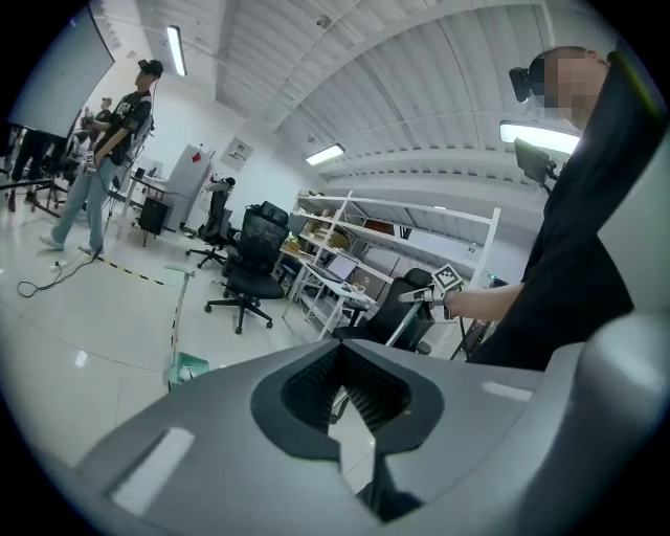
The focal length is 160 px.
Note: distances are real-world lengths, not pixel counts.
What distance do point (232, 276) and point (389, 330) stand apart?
1357 millimetres

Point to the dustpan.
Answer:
(186, 369)

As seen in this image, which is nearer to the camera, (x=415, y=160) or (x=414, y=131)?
(x=414, y=131)

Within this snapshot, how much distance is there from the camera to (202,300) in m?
1.256

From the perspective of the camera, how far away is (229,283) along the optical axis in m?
1.082

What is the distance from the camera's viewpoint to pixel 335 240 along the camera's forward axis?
2554 mm

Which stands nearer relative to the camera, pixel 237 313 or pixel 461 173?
pixel 237 313

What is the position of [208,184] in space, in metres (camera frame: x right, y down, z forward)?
(-1.632, -1.030, 1.568)

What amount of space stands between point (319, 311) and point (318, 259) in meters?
0.844

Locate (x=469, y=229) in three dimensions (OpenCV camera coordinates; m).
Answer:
(1.380, -0.367, 1.338)

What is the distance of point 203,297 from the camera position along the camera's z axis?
1.302 m

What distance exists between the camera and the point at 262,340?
4.193 feet

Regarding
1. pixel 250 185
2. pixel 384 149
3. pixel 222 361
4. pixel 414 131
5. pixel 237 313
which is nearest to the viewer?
pixel 222 361

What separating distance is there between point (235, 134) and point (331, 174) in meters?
2.571

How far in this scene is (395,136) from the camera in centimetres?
187.7

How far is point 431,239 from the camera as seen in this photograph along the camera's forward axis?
332.9 cm

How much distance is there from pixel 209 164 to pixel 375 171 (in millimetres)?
3344

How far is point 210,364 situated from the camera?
76.4 cm
